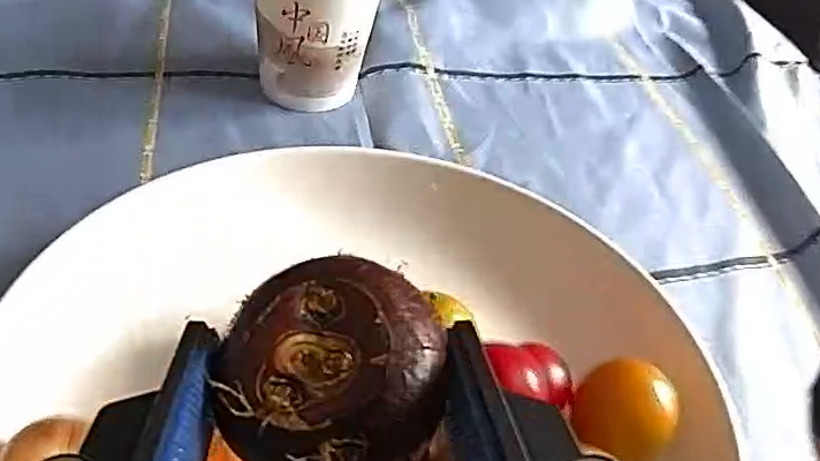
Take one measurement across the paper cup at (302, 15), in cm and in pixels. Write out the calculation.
Real span: about 5.8 cm
Endpoints: (257, 15), (374, 15)
Span in pixels = 374 - 257 = 117 px
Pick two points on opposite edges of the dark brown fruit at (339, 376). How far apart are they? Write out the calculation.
Real span: about 3.6 cm
Endpoints: (226, 339), (442, 411)
Span in pixels = sqrt((442 - 226)^2 + (411 - 339)^2) = 228 px
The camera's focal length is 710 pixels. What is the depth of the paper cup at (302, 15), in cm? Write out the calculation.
Depth = focal length * real span / span in pixels = 710 * 5.8 / 117 = 35.2 cm
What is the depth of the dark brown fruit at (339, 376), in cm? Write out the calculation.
Depth = focal length * real span / span in pixels = 710 * 3.6 / 228 = 11.2 cm
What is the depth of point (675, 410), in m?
0.208
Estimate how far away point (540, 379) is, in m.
0.208
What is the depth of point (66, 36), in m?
0.403
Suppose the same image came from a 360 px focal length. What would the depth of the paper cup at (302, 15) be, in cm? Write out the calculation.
Depth = focal length * real span / span in pixels = 360 * 5.8 / 117 = 17.8 cm
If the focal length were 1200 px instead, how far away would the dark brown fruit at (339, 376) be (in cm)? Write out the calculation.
Depth = focal length * real span / span in pixels = 1200 * 3.6 / 228 = 18.9 cm
